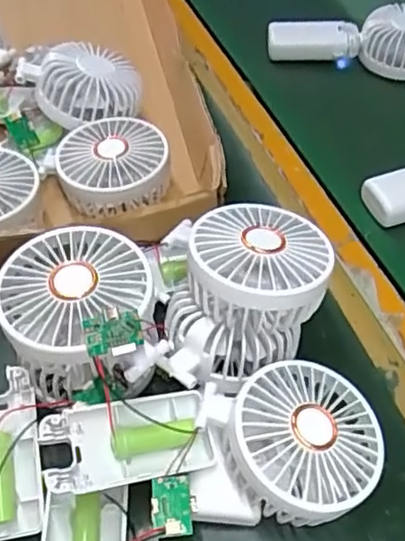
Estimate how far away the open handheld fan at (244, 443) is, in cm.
34.8
